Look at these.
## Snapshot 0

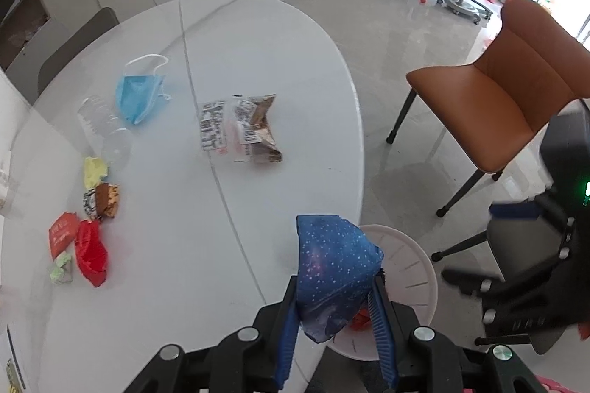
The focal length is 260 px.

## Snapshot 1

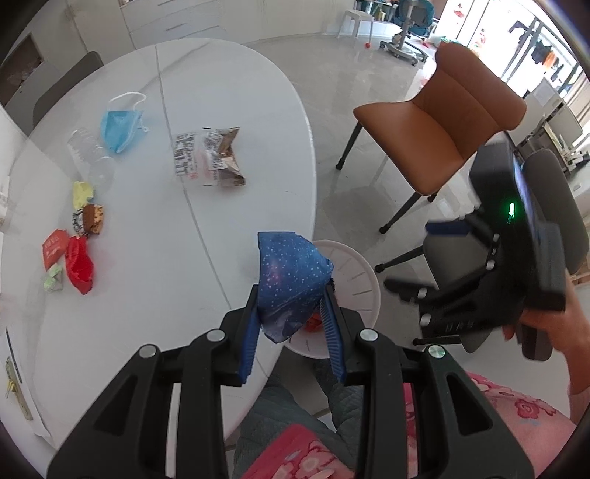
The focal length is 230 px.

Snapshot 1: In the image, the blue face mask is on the left.
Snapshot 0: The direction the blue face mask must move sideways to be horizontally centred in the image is right.
